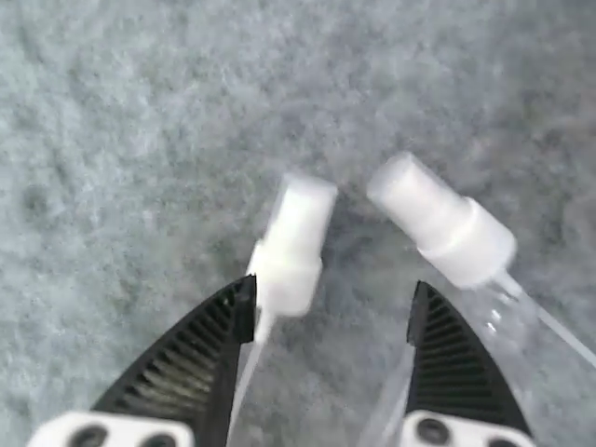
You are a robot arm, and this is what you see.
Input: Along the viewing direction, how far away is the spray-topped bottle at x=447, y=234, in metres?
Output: 0.119
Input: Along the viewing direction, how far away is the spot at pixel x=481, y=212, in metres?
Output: 0.120
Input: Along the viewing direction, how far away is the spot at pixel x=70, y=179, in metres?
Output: 0.151
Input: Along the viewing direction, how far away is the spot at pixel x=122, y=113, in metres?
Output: 0.145
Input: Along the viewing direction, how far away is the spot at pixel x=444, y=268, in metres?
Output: 0.125
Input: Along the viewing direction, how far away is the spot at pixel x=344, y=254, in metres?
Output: 0.144
